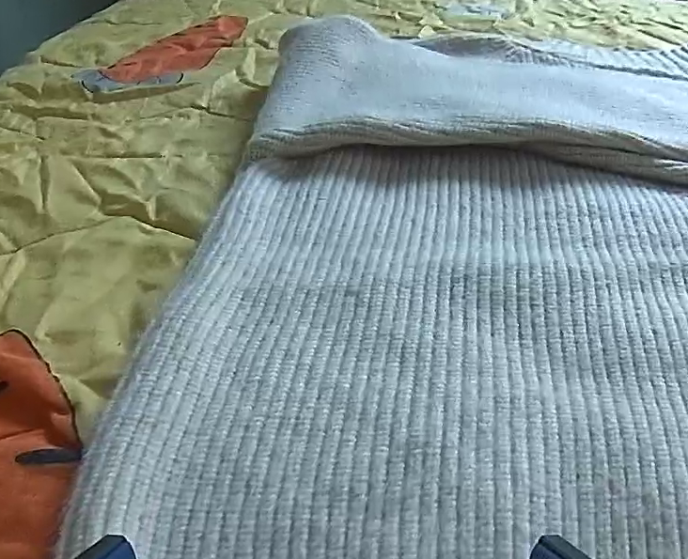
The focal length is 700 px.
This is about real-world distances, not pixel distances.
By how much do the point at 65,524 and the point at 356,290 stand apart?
13.2 cm

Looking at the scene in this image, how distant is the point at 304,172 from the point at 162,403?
0.163 meters

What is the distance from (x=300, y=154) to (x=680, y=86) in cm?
25.6

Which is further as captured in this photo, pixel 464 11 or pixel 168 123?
pixel 464 11

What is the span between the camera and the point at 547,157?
35.2 cm

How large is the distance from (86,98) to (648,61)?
418 millimetres

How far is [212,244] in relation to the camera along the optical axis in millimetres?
280

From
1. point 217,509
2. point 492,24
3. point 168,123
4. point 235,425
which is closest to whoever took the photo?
point 217,509

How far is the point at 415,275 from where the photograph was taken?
0.859ft

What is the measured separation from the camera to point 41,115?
463 mm

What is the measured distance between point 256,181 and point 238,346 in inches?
4.49

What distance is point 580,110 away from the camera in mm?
367

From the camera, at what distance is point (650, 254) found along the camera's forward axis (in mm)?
274

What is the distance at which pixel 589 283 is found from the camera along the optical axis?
25.4cm

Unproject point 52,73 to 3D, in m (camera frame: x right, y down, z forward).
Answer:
(-0.235, -0.174, 0.523)

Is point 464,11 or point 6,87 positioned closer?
point 6,87

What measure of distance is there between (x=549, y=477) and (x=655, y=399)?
0.051m

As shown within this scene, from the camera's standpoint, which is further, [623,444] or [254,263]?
[254,263]

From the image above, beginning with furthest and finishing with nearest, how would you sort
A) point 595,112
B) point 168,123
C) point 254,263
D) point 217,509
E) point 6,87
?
1. point 6,87
2. point 168,123
3. point 595,112
4. point 254,263
5. point 217,509

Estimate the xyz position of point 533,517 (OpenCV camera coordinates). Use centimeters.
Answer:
(5.0, 6.1, 17.2)

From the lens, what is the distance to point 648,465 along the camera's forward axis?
0.184 metres

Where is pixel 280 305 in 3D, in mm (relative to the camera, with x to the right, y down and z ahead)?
(-23, 9, 252)

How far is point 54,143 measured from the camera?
41.5cm
